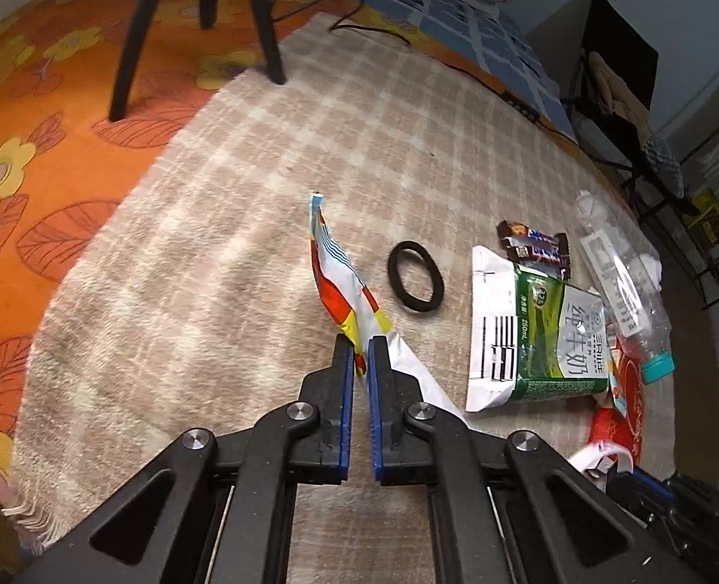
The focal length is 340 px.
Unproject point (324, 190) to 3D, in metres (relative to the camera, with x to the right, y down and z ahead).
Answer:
(-0.018, -0.054, 0.172)

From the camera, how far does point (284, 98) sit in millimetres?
188

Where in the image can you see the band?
[602,455]

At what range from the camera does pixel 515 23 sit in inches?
42.55

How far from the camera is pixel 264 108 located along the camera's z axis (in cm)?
17.8

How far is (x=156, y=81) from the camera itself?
164mm

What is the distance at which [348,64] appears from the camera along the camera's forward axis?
9.15 inches

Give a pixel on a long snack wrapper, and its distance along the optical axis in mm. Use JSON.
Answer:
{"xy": [341, 276], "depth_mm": 112}

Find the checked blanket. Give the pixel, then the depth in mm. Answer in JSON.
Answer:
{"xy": [260, 222], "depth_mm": 150}

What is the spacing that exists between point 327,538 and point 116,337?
11.5cm

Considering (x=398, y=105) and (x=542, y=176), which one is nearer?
(x=398, y=105)

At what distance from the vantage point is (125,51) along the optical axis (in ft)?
0.372

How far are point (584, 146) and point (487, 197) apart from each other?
1.797 m

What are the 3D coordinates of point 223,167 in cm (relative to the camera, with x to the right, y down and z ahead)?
(-7.0, -6.2, 15.3)

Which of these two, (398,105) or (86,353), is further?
(398,105)

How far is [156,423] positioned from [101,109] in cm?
18.9

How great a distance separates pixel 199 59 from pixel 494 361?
11.06 inches

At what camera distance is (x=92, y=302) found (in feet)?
0.345

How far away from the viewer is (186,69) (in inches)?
6.96

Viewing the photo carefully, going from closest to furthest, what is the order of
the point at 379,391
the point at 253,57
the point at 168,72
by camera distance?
the point at 379,391, the point at 168,72, the point at 253,57
